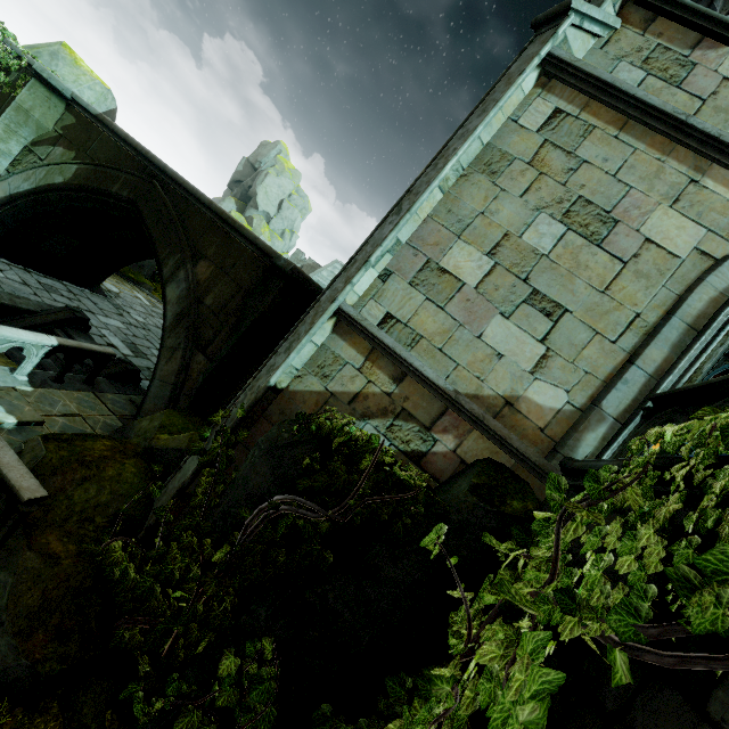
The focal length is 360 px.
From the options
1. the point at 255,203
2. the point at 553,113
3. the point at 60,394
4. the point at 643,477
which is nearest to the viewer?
the point at 643,477

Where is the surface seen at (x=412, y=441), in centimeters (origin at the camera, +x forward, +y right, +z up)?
(475, 63, -100)

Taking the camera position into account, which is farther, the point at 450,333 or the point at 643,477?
the point at 450,333

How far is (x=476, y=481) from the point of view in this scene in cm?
409

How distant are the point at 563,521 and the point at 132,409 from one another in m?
9.04

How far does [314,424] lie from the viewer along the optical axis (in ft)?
13.8

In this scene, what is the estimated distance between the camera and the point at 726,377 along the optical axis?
3.16 meters

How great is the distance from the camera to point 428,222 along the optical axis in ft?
16.8

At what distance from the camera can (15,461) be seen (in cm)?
415

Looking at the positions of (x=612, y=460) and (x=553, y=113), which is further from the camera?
(x=553, y=113)

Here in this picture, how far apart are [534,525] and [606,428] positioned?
7.30 feet

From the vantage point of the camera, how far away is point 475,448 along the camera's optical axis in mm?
4605

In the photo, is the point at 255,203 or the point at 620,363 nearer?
the point at 620,363

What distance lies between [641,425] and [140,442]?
7.18 meters

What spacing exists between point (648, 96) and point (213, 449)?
714cm

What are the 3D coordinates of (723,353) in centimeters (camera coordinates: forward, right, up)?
(436, 430, 13)

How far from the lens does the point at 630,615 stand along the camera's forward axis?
69.1 inches

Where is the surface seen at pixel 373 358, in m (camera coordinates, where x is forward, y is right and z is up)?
(4.98, 0.12, 0.09)

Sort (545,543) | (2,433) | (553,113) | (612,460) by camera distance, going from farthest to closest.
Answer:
(2,433), (553,113), (612,460), (545,543)

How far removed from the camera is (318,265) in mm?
48312

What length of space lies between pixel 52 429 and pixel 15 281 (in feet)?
21.2

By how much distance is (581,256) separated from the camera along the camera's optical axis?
15.4 feet

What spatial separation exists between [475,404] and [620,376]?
1744 millimetres
